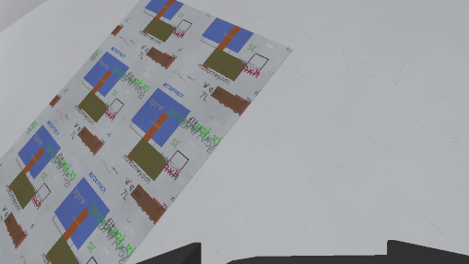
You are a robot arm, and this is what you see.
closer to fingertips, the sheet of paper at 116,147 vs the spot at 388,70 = spot at 388,70
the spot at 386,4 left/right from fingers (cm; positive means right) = +8
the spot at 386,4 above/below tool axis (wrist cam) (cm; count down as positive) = -15
